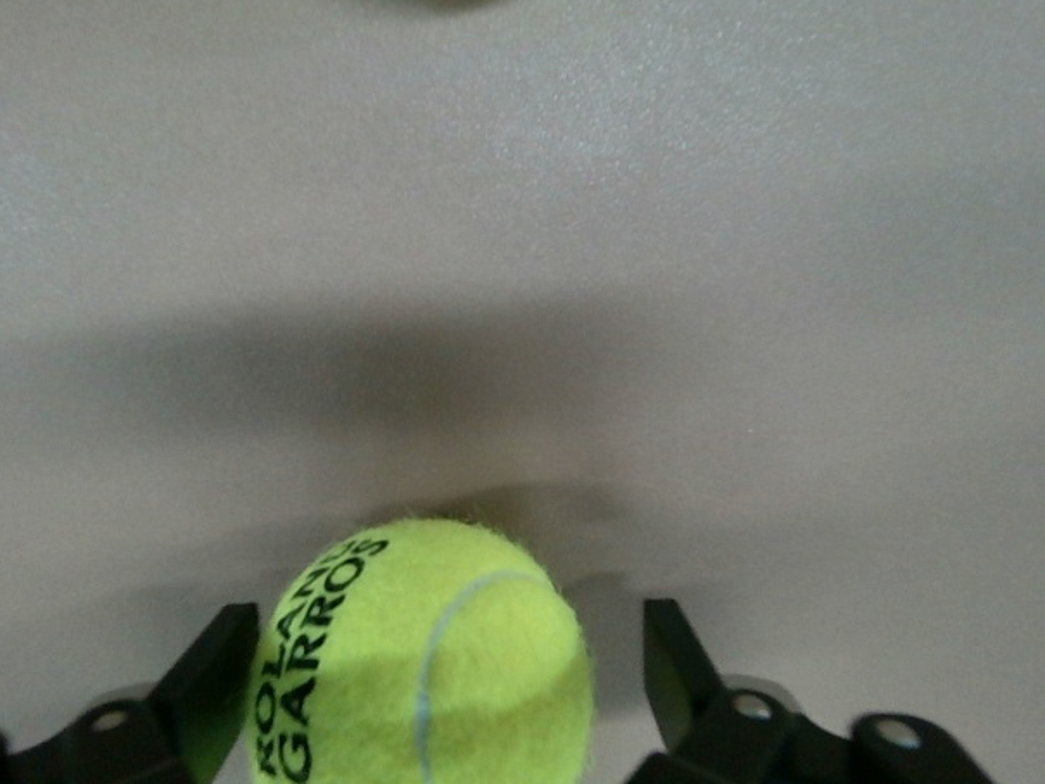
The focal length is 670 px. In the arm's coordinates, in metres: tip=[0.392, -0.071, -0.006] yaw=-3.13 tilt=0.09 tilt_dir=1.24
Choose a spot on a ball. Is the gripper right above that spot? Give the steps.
Ball: pixel (425, 663)
Where the gripper would land: (453, 609)
Offset right in the image: about 0.000 m
Offset up in the image: about 0.019 m (as if seen from straight overhead; perspective puts the point's pixel below the landing spot)
Image right, in the arm's axes = (cos(yaw), sin(yaw)) = (cos(-3.13), sin(-3.13)) = (-1.000, -0.012)
Image up, in the arm's axes = (-sin(yaw), cos(yaw)) = (0.012, -1.000)
Move = offset right * image right + offset up * image up = 0.000 * (-1.000, -0.012) + 0.019 * (0.012, -1.000) = (0.000, -0.019) m
Goal = tip + move = (0.392, -0.071) + (0.000, -0.019) = (0.392, -0.090) m
Distance to move = sqrt(0.000^2 + (-0.019)^2) = 0.019 m
Lined up (within 0.02 m)? 0.019 < 0.02, so yes
